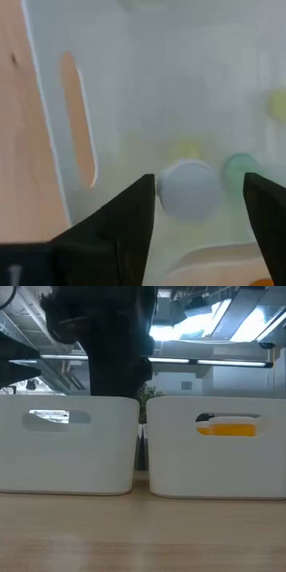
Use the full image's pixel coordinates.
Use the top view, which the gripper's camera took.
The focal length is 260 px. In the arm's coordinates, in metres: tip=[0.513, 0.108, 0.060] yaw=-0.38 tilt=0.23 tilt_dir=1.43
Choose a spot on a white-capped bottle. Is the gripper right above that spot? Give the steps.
White-capped bottle: pixel (188, 189)
Spot straight below the gripper: (203, 187)
Gap right in the picture: about -0.006 m
Gap up in the picture: about 0.002 m
Picture right, in the arm's axes = (cos(yaw), sin(yaw)) = (cos(-0.38), sin(-0.38)) = (0.929, -0.371)
Picture up, in the arm's axes = (-sin(yaw), cos(yaw)) = (0.371, 0.929)
Move = gap right * picture right + gap up * picture up = -0.006 * (0.929, -0.371) + 0.002 * (0.371, 0.929) = (-0.005, 0.004) m
Target = tip + move = (0.513, 0.108) + (-0.005, 0.004) = (0.508, 0.112) m
Distance to move = sqrt((-0.005)^2 + 0.004^2) = 0.006 m
Lined up (within 0.02 m)? 0.006 < 0.02, so yes
